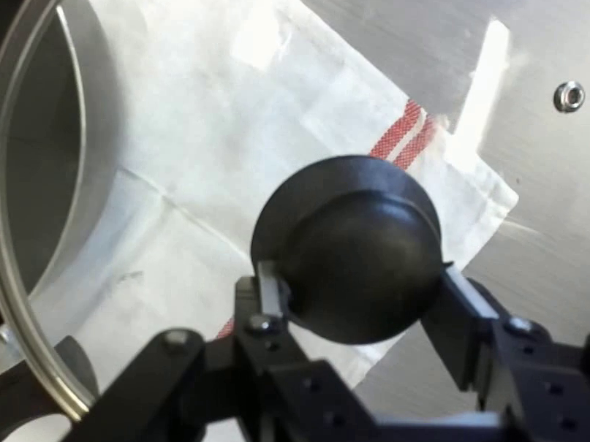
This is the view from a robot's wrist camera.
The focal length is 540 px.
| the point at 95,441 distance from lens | 3.4 in. |
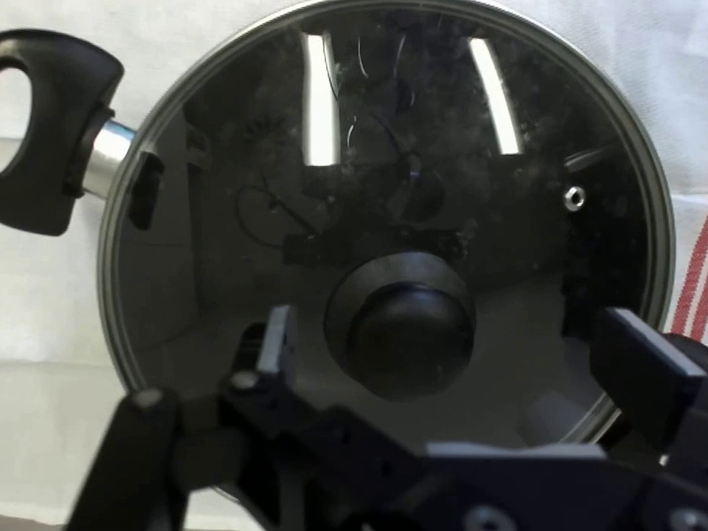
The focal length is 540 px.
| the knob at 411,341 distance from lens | 7.1 in. |
